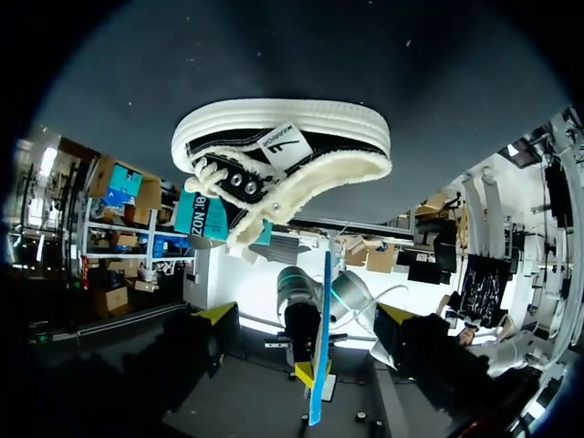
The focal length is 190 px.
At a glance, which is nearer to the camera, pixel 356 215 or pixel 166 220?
pixel 356 215

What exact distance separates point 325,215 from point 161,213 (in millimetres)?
2830

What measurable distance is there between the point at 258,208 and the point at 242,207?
0.60 inches

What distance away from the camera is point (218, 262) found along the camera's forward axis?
3.682 meters

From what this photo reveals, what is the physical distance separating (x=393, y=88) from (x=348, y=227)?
1.336 metres

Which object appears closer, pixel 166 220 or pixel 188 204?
pixel 188 204

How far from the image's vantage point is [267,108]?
0.466 feet

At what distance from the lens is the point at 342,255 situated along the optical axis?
5.677ft

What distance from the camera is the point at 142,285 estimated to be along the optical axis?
2.127m

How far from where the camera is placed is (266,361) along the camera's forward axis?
3.146 metres

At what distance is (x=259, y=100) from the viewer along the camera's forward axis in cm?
14.2

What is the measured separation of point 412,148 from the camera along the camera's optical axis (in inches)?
7.08

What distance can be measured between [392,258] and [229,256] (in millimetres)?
3059

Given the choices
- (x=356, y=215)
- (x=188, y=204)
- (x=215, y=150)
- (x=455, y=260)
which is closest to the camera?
(x=215, y=150)

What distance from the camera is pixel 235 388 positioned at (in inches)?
89.99

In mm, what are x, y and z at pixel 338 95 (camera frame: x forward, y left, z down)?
(128, -29, -116)

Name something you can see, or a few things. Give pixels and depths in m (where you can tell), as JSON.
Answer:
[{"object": "insole", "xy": [322, 338]}, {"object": "shoe", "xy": [284, 155], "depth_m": 0.145}]

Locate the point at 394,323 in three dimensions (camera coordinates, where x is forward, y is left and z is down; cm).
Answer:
(7.3, -4.1, 4.1)
